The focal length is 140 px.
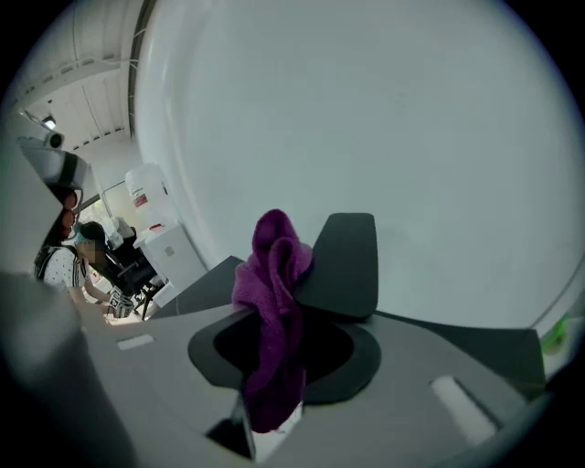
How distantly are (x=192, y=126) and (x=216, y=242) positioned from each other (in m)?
0.397

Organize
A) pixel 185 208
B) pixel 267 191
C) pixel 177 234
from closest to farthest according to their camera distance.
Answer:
1. pixel 267 191
2. pixel 185 208
3. pixel 177 234

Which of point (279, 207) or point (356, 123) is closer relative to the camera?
point (356, 123)

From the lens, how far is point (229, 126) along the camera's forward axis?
0.191 m

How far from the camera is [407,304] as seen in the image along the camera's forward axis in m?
0.160

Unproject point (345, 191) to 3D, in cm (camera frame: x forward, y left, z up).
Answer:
(14.6, -5.9, 4.5)

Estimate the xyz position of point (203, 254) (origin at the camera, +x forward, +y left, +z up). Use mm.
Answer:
(818, 593, -153)

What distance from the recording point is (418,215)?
0.110 metres

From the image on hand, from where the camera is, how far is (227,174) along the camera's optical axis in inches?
10.13

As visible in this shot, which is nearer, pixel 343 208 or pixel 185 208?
pixel 343 208

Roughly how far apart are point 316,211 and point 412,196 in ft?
0.370

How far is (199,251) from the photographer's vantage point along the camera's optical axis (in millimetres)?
872

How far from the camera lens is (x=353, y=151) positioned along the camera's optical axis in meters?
0.120

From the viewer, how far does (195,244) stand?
0.878 metres

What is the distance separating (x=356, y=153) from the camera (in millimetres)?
119

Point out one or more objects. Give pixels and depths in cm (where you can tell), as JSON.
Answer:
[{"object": "flat black faucet", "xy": [349, 260]}, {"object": "cloth", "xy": [274, 303], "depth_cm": 8.7}]

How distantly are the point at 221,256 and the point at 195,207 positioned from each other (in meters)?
0.231

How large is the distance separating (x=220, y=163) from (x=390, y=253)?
0.335 meters
